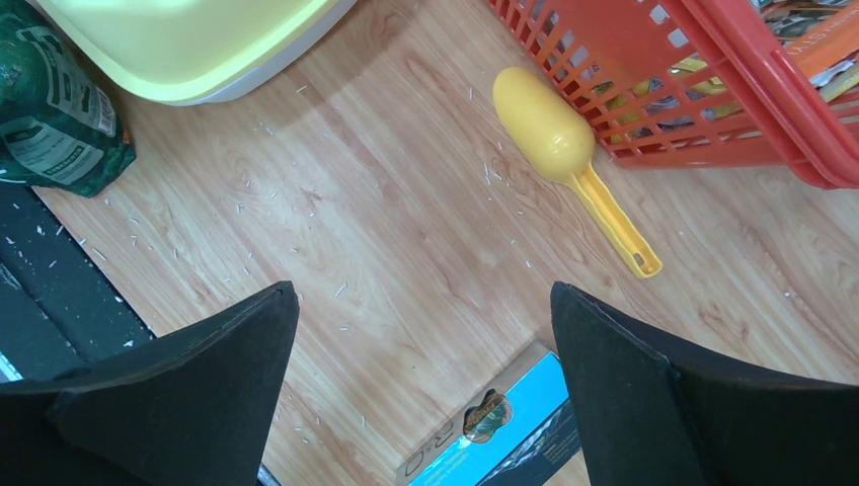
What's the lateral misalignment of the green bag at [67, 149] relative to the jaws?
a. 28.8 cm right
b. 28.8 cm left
b
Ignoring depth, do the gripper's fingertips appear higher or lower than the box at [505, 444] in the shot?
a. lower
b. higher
b
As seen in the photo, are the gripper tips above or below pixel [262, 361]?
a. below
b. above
b
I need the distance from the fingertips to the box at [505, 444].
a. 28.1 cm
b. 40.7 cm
a
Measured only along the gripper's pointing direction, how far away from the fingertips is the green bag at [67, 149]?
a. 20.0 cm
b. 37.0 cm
a
